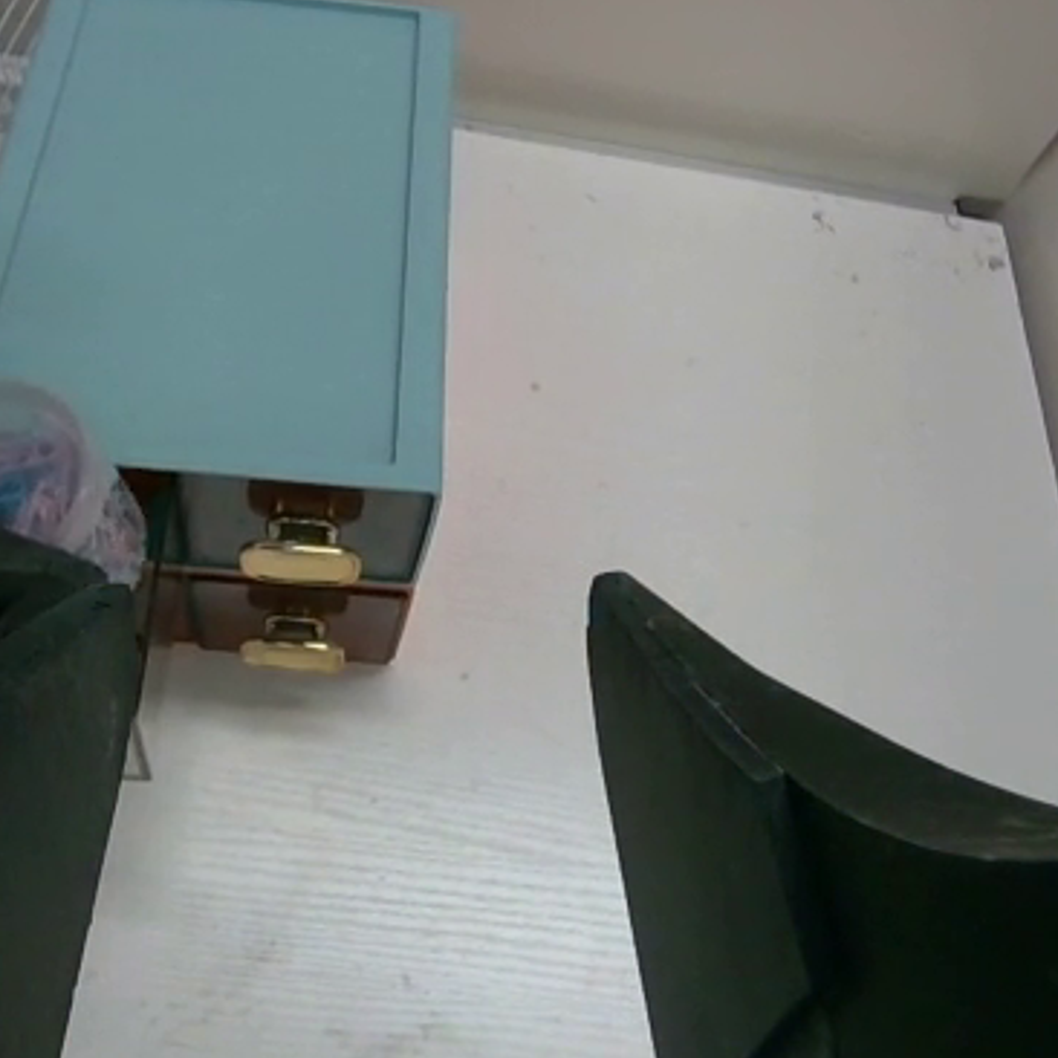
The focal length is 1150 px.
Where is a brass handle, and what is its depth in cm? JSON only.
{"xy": [296, 646], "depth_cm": 42.6}
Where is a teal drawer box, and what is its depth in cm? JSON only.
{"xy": [212, 244], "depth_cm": 39.5}
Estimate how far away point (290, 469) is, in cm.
35.1
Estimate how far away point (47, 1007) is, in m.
0.11
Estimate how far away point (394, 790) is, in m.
0.45
